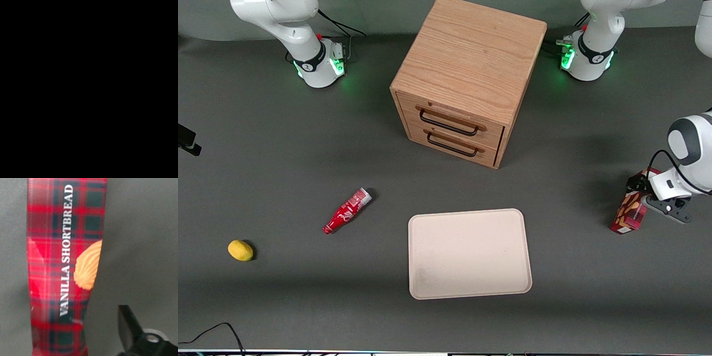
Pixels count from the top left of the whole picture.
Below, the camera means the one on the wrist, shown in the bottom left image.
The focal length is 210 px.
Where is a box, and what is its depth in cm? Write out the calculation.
Location: (63, 264)
Edges: (27, 251), (99, 254)
Apparent size = √((99 − 27)² + (254 − 251)²) = 72 px
Actual size ≈ 4.0 cm
Distance = focal length × actual size ÷ apparent size = 210 × 4.0 ÷ 72 = 11.7 cm
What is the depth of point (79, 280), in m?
0.115
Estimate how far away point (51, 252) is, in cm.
11.2
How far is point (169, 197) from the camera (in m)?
0.210
